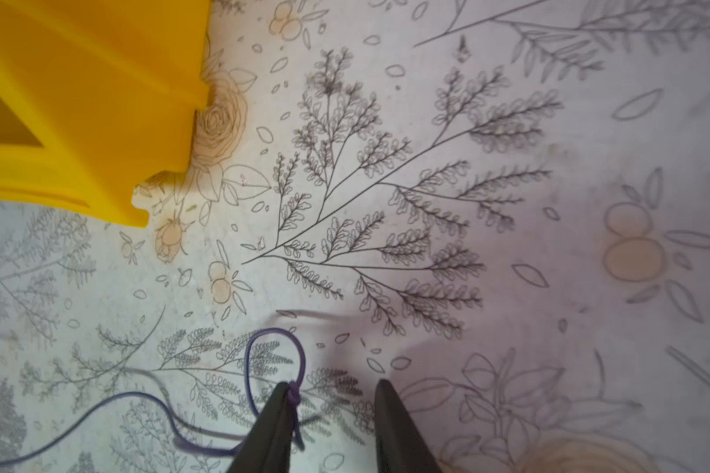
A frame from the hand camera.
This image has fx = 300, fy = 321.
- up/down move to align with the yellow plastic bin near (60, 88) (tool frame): 8.4 cm up
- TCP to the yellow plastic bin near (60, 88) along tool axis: 2.9 cm
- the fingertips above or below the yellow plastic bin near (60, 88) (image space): below
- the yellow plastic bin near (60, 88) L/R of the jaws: left
